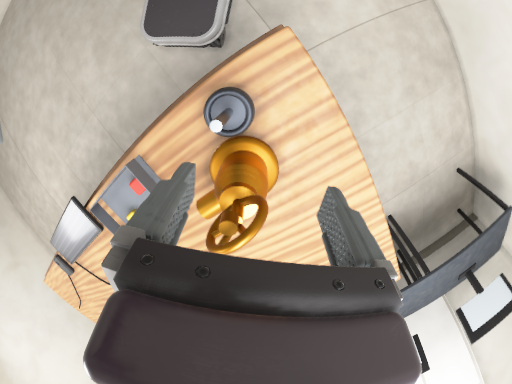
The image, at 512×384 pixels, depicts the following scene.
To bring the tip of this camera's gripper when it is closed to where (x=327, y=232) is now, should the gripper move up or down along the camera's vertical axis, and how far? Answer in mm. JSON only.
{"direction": "down", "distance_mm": 28}

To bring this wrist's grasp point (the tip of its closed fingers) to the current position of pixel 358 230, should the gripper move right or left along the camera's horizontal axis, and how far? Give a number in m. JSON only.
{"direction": "right", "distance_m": 0.053}

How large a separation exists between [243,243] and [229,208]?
0.351 feet

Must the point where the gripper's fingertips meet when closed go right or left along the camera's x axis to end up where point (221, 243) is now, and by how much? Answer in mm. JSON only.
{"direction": "left", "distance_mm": 53}

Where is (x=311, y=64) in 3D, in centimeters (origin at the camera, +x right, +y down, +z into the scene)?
(11.7, -26.9, 38.4)

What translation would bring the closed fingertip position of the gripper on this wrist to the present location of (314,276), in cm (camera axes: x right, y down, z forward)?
(1.6, 2.8, -9.0)

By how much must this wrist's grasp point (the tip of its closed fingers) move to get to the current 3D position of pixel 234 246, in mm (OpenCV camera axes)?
(-31, 72, 120)

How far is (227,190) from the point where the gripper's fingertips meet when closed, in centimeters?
21.6

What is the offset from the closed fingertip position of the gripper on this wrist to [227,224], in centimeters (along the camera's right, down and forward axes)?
(-4.3, 4.6, 14.3)

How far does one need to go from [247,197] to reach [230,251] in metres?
0.11

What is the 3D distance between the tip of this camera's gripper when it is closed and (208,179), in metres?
0.39

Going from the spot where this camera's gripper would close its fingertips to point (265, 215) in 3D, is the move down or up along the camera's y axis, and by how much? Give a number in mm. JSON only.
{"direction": "down", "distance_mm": 33}

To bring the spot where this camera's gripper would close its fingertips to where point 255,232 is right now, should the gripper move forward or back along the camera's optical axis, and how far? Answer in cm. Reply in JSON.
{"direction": "forward", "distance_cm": 12.4}

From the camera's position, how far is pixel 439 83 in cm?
94.0

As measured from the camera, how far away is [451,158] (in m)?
1.21

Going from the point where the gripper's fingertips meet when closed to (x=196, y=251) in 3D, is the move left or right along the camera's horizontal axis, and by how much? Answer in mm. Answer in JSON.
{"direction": "left", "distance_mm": 22}

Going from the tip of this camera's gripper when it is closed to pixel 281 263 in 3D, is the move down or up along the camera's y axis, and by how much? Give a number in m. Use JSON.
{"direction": "down", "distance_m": 0.024}

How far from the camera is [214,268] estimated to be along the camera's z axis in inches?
2.38

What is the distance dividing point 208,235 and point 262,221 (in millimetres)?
103

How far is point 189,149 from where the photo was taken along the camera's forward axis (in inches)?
19.18
